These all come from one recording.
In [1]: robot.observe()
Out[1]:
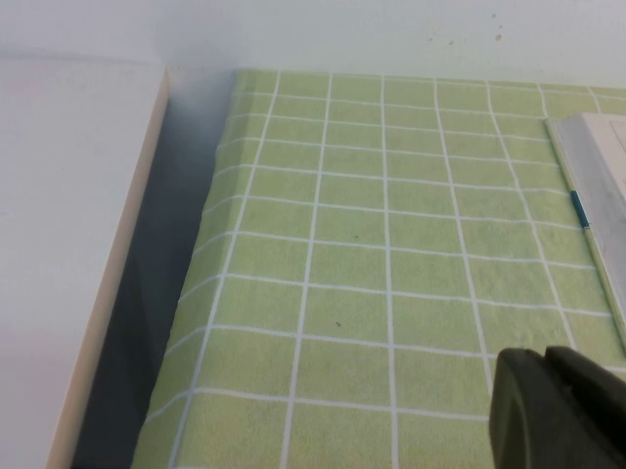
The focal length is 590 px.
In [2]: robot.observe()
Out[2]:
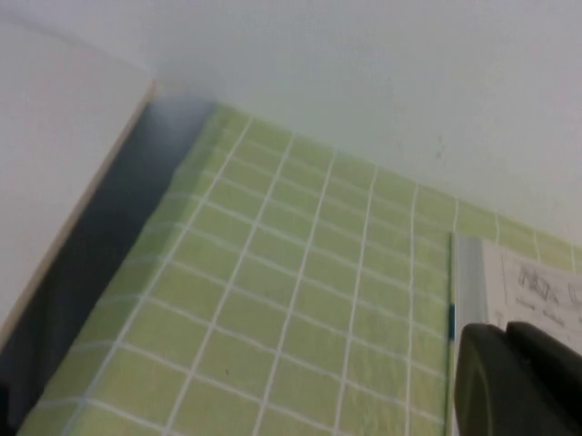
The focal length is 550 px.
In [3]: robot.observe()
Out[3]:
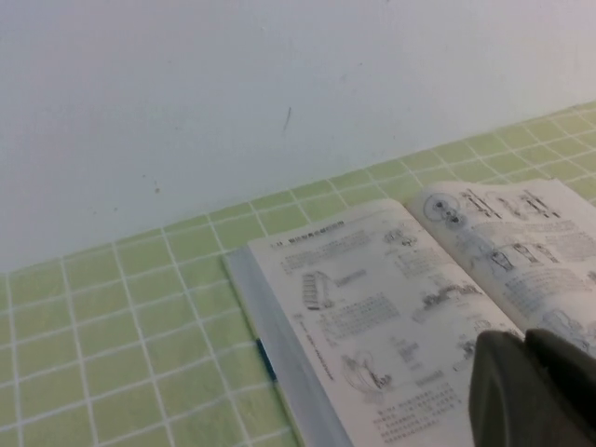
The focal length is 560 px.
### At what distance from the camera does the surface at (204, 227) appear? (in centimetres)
61.0 cm.

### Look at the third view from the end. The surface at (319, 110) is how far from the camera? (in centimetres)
53.4 cm.

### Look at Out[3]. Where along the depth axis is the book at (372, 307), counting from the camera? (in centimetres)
49.0 cm.

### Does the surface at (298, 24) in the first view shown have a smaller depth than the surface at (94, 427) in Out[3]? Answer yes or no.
No.

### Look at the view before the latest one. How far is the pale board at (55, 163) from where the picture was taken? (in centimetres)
45.3 cm.

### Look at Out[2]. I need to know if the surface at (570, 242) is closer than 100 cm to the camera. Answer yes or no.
Yes.

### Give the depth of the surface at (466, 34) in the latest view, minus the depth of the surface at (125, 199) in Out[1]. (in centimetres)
21.1 cm.

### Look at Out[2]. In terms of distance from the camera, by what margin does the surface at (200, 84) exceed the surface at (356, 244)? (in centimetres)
8.9 cm.

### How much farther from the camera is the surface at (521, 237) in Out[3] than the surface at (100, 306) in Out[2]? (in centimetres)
20.5 cm.

